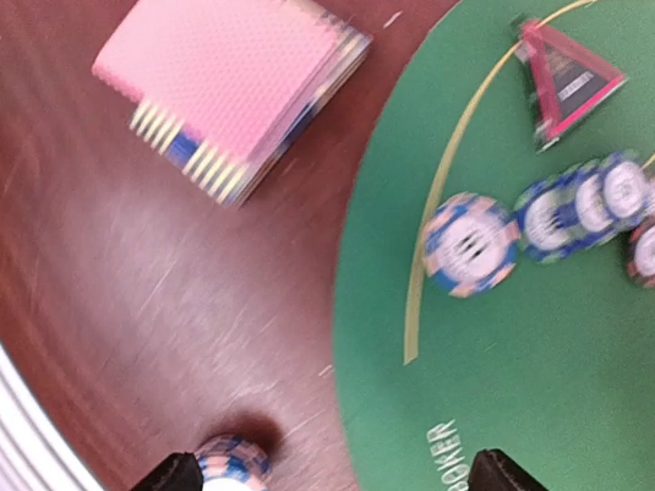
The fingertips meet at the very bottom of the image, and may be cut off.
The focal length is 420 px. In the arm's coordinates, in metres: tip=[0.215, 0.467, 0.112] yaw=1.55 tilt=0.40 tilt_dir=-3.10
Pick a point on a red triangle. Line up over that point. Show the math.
Red triangle: at (541, 39)
Spot straight below the gripper: (341, 370)
Error right in the image: about 0.103 m
Error up in the image: about 0.156 m
Image right, in the arm's axes = (cos(yaw), sin(yaw)) = (cos(1.55), sin(1.55)) = (0.021, 1.000)
Image up, in the arm's axes = (-sin(yaw), cos(yaw)) = (-1.000, 0.021)
Move = error right * image right + error up * image up = 0.103 * (0.021, 1.000) + 0.156 * (-1.000, 0.021) = (-0.154, 0.106) m
New position = tip + move = (0.215, 0.467) + (-0.154, 0.106) = (0.061, 0.573) m
Length of the move = sqrt((-0.154)^2 + 0.106^2) = 0.187 m
Lined up before moving (within 0.02 m)? 0.187 >= 0.02, so no
